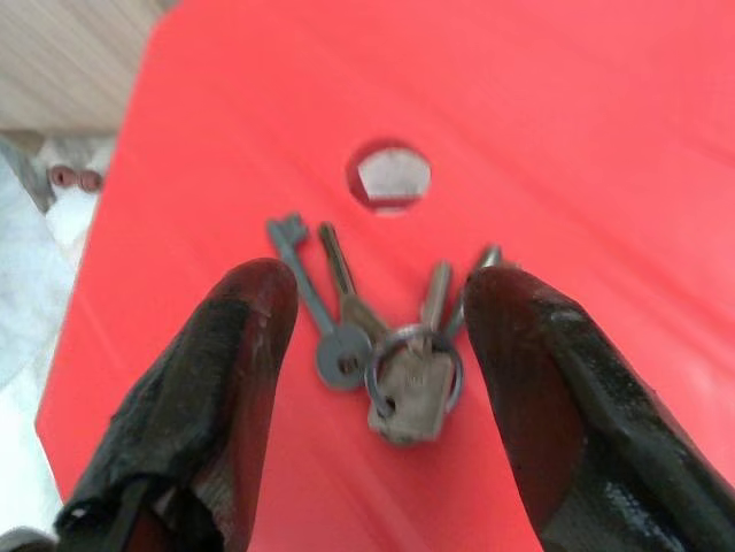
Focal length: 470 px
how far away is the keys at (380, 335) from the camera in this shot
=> 128 millimeters
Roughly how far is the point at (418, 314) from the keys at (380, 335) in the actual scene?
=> 13 millimeters
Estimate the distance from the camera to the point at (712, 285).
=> 114 millimeters
